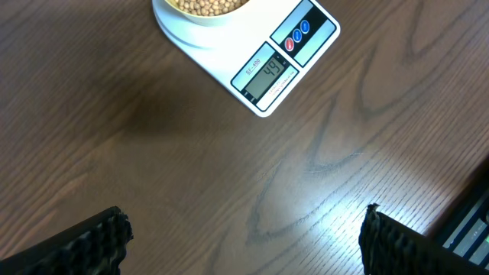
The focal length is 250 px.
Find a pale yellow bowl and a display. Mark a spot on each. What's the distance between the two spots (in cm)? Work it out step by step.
Pale yellow bowl: at (218, 20), depth ≈ 25.1 cm
Display: at (272, 69), depth ≈ 29.9 cm
Difference in the image plane ≈ 7.1 cm
Depth difference = 29.9 − 25.1 = 4.8 cm
Straight-line distance = √(difference in the image plane² + depth difference²) = √(7.1² + 4.8²) = 8.6 cm
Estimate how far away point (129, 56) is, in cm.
31.9
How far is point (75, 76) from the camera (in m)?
0.318
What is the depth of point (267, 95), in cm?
30.0
